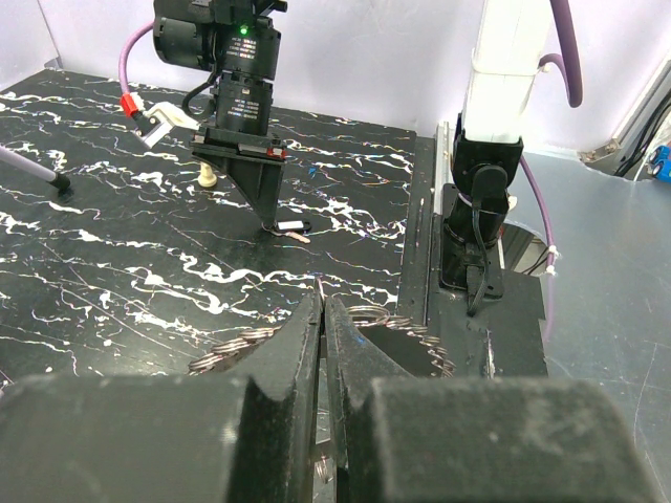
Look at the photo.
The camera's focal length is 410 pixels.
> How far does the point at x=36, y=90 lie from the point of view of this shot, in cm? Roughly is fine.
70cm.
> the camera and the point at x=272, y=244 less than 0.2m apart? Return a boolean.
false
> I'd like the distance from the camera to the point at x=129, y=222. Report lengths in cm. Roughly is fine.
That's 49cm.
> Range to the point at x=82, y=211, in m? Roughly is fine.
0.50m, roughly.
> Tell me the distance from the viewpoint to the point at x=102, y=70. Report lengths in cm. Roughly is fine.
79cm from the camera.
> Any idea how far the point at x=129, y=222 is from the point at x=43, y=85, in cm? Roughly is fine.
approx 44cm
